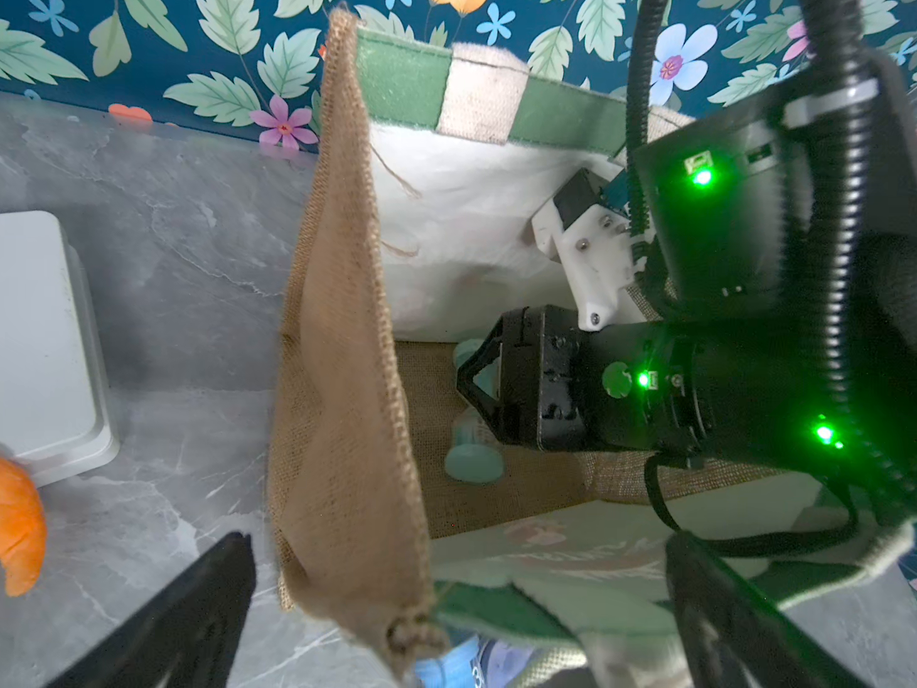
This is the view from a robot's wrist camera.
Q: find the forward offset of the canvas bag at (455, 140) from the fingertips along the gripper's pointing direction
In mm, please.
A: Looks like 150 mm.
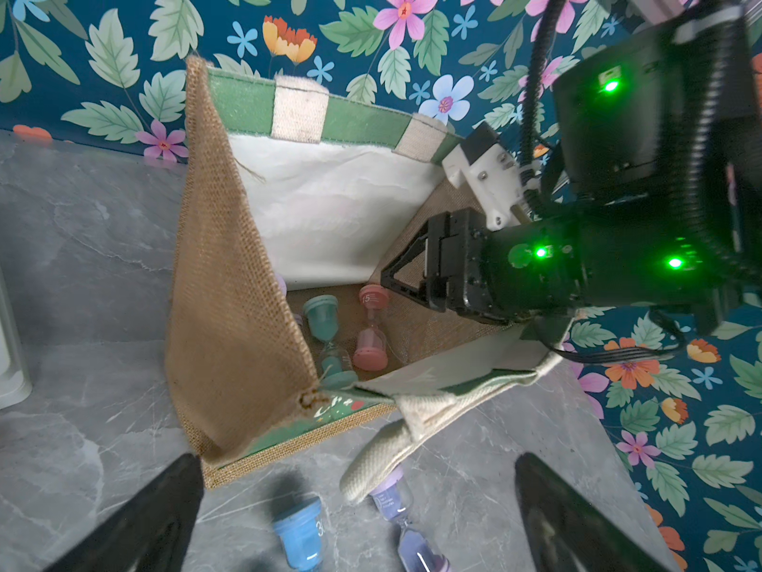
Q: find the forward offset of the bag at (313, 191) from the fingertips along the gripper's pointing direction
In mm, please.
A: Looks like 230 mm.
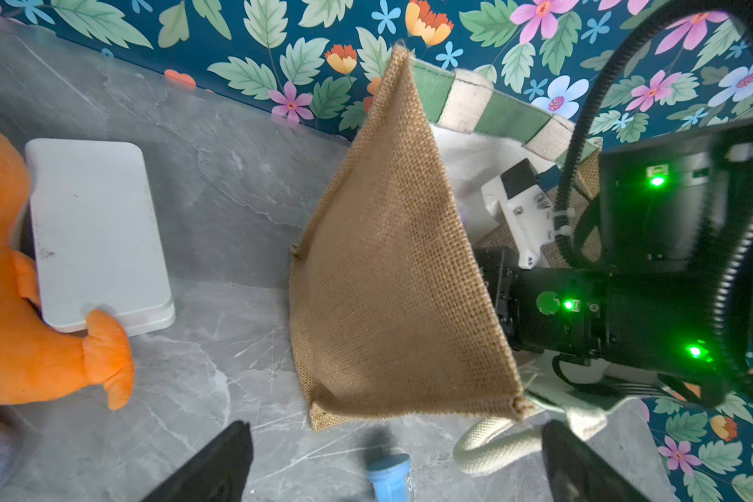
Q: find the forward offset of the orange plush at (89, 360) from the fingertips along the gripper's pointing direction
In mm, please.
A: Looks like 85 mm.
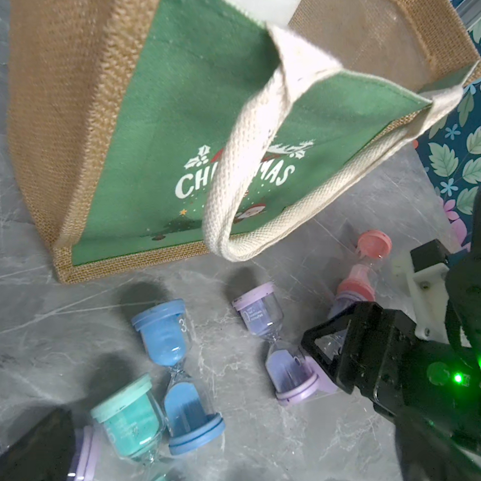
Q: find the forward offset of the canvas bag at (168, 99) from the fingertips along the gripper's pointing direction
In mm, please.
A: Looks like 84 mm.
